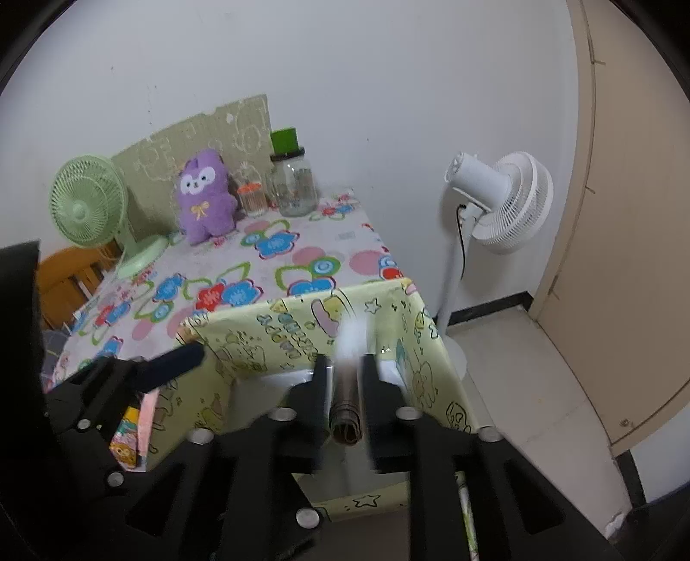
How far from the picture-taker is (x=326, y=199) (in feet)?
1.953

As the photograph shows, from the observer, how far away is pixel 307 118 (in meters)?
0.529

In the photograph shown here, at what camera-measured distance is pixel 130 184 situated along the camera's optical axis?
1.658 feet

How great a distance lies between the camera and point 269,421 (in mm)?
74

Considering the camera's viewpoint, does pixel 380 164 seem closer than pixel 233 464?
No

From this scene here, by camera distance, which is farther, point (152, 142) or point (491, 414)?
point (491, 414)

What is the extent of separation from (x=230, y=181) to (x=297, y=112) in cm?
23.9

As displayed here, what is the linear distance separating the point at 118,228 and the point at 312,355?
0.532 meters

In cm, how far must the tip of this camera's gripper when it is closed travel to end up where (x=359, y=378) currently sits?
2.4

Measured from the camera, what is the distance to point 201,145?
1.672 feet

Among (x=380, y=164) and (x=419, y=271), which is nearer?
(x=380, y=164)

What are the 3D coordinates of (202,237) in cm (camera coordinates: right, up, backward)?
(-31.2, 13.0, -52.2)

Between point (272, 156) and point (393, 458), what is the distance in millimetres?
541

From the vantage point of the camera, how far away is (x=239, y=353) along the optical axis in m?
0.223

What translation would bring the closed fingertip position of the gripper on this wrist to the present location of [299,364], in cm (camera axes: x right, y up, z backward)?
(-4.2, -2.8, -11.1)

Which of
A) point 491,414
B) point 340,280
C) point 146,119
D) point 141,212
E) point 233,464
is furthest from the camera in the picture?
point 491,414

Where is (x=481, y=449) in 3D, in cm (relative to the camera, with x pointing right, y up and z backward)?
(4.0, -4.4, -5.9)

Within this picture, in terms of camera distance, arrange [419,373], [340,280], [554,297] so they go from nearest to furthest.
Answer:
[419,373]
[340,280]
[554,297]

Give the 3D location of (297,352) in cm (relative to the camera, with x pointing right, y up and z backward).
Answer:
(-4.0, -5.0, -23.0)

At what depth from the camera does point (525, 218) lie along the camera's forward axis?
0.464 m

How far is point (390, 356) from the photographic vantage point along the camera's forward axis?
9.84 inches

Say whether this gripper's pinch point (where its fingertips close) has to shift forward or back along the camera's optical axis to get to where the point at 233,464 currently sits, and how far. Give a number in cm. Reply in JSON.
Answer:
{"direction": "back", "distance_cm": 6.8}

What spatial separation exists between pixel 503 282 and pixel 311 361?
1.098 m

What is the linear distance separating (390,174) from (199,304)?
1.860 ft

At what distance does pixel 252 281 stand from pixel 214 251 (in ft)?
0.562

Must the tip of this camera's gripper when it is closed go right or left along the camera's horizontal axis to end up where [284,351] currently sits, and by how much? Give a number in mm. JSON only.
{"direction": "left", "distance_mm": 52}

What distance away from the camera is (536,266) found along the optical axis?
3.194 feet
